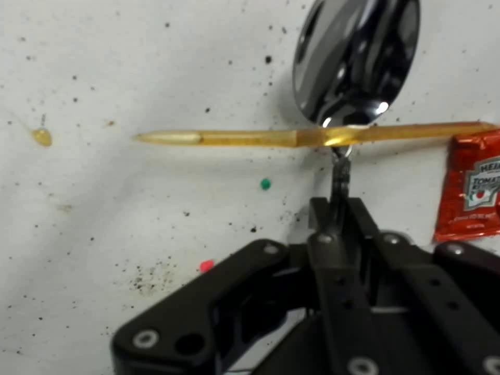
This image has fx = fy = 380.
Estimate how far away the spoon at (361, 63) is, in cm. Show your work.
True size ≈ 4.1 cm
Endpoints: (293, 63), (412, 63)
Apparent size = 412 − 293 = 119 px
Distance from the camera = focal length × true size ÷ apparent size = 380 × 4.1 ÷ 119 = 13.1 cm
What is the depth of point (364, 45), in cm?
12.5
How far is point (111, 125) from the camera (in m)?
0.141
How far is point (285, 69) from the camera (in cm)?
14.8
